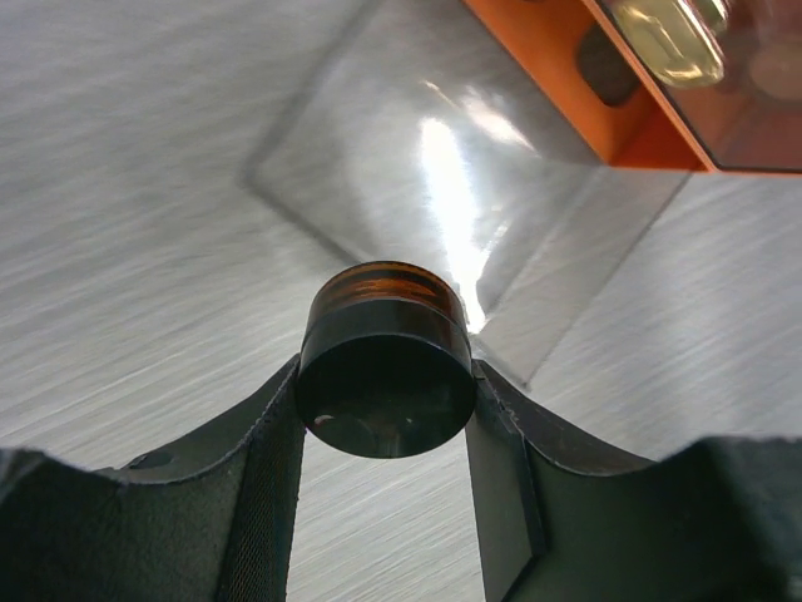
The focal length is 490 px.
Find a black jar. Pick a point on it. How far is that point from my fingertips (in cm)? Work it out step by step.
Where the fingertips would meet: at (391, 364), depth ≈ 14.9 cm
Black jar: at (386, 364), depth ≈ 12.3 cm
Ahead = object depth - fingertip depth = 12.3 - 14.9 = -2.6 cm
Right of the fingertips ≈ -0.1 cm
Down from the fingertips ≈ -0.3 cm
Distance = sqrt(ahead^2 + right^2 + down^2) = sqrt((-2.6)^2 + (-0.1)^2 + (-0.3)^2) = 2.6 cm
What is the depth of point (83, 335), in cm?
23.0
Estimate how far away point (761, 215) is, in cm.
33.6
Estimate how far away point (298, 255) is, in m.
0.250
